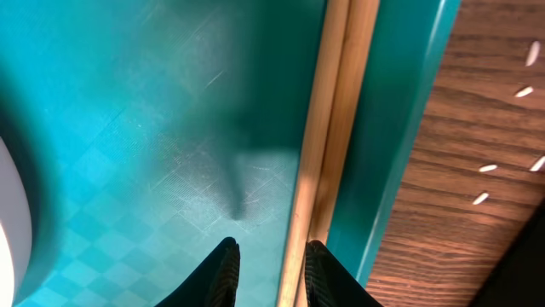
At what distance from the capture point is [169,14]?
75 mm

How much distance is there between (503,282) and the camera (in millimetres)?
117

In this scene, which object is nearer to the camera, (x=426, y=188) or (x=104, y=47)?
(x=104, y=47)

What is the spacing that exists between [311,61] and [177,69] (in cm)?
4.0

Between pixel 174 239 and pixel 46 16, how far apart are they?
0.276 feet

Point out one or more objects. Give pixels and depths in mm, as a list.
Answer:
- brown wood-grain table [460,171]: 101 mm
- flat teal plastic serving tray [128,129]: 90 mm

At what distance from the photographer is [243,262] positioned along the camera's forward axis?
4.68 inches

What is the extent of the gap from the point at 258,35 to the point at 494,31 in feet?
0.226

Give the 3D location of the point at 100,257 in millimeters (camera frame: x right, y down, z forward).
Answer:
(-73, 43, 116)

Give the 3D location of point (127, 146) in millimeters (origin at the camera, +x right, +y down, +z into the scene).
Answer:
(-49, -3, 93)

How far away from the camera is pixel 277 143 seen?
9.3 centimetres

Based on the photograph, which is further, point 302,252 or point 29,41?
point 302,252

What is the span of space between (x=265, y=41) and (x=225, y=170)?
0.045 meters

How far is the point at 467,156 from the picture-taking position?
0.322ft

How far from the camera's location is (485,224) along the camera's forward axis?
0.112 meters

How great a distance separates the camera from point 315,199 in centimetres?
10.1

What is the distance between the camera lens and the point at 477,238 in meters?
0.115

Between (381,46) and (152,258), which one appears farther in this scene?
(152,258)
